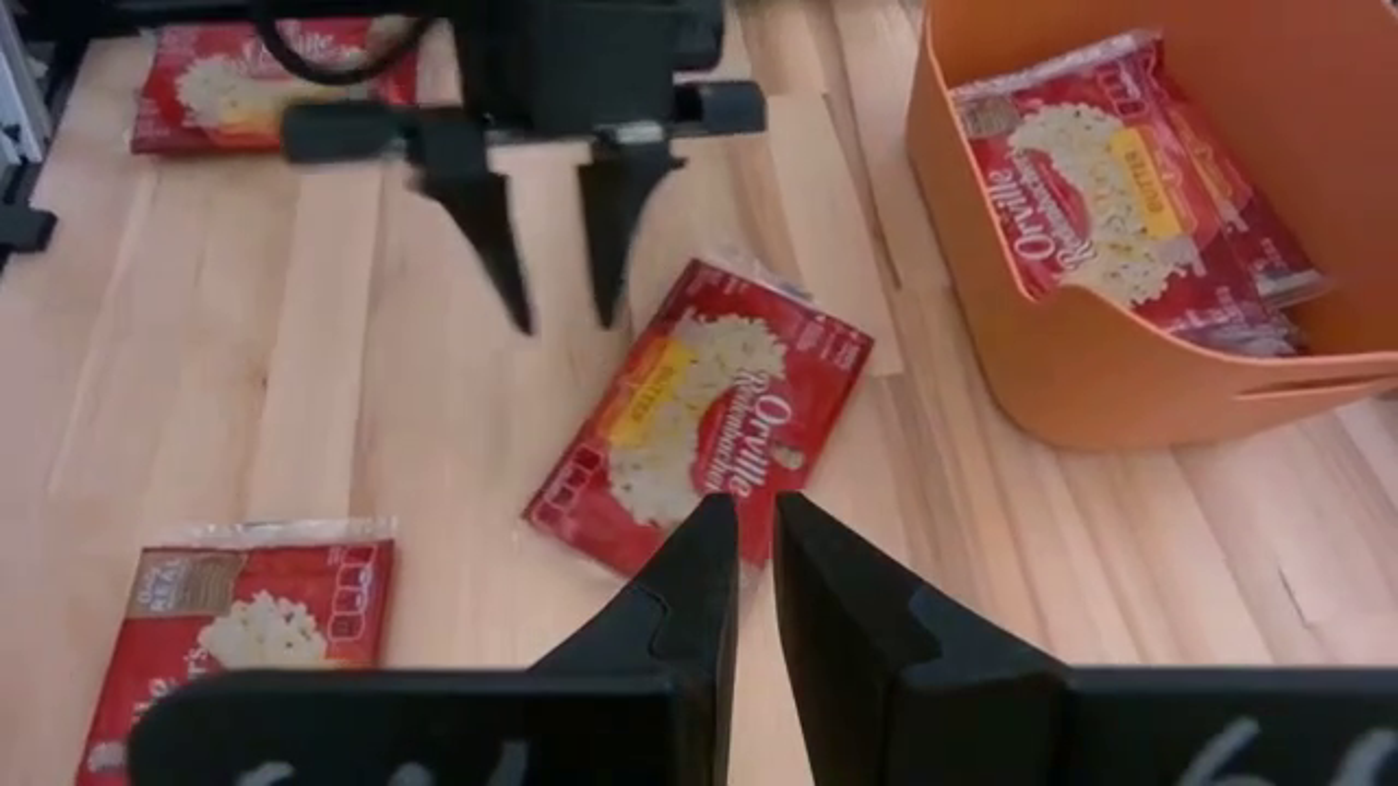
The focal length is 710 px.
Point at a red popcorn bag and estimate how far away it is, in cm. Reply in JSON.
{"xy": [711, 422], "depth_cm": 32.9}
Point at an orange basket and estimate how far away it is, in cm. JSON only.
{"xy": [1283, 64], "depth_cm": 34.8}
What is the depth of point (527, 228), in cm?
39.5
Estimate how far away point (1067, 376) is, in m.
0.285
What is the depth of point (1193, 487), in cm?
33.3
